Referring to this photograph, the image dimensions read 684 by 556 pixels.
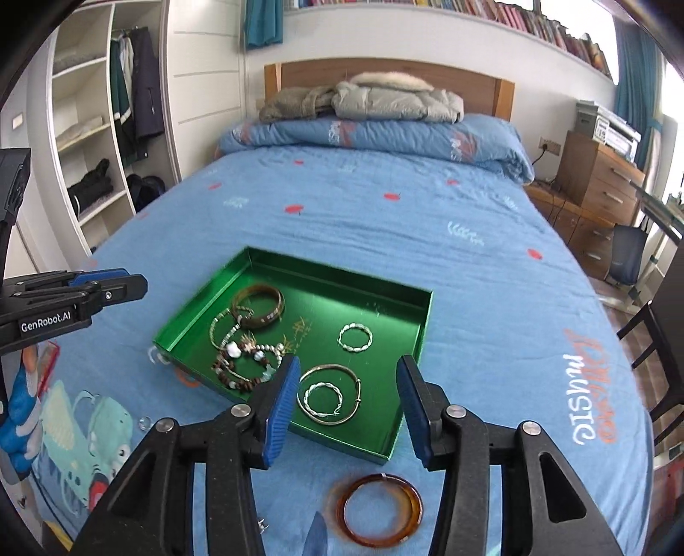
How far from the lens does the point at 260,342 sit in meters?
0.304

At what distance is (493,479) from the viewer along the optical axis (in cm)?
18.2

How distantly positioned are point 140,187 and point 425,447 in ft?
5.446

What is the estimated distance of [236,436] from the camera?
6.4 centimetres

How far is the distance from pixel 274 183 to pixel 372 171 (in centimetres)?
31.8

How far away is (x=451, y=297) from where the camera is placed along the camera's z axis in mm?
376

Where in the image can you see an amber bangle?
(378, 511)

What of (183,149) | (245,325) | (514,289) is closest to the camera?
(245,325)

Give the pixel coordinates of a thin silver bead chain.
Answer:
(222,329)

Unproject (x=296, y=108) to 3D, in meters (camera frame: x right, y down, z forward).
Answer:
(-0.242, -0.848, 0.991)

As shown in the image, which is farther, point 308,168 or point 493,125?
point 493,125

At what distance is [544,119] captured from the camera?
3.387 feet

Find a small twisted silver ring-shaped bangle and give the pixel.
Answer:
(355, 337)

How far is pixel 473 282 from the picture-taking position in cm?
40.5

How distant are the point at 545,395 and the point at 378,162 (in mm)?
896

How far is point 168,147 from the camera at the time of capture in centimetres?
103.6

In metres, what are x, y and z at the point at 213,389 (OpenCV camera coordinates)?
(-0.149, 0.107, 0.249)

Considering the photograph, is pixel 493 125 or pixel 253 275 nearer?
pixel 253 275

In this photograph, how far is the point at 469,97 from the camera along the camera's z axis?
1.091 metres

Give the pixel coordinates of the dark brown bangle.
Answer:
[259,306]

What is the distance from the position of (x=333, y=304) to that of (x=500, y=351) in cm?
23.5

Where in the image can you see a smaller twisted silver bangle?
(323, 400)
